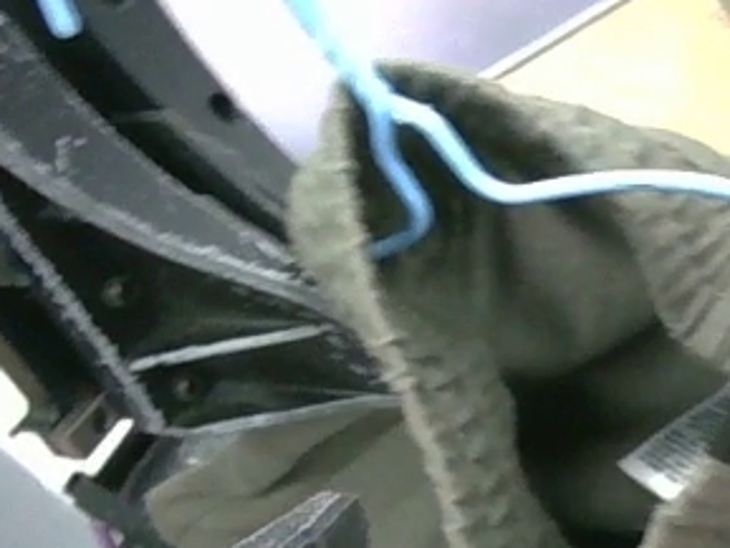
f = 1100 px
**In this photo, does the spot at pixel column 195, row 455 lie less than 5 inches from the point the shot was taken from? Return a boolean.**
false

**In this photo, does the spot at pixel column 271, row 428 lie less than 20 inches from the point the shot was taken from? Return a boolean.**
true

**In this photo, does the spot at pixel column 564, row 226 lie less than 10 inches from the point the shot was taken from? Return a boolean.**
true

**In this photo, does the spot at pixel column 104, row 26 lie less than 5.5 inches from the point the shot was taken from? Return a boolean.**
false

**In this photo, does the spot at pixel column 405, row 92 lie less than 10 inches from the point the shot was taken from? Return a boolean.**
true

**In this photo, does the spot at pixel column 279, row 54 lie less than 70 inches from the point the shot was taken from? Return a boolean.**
true

